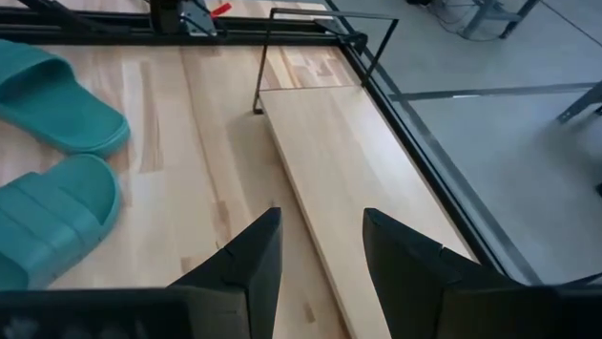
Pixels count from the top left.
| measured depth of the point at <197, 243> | 378mm |
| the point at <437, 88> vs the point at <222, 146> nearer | The point at <222, 146> |
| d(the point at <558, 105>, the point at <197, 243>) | 3380mm |
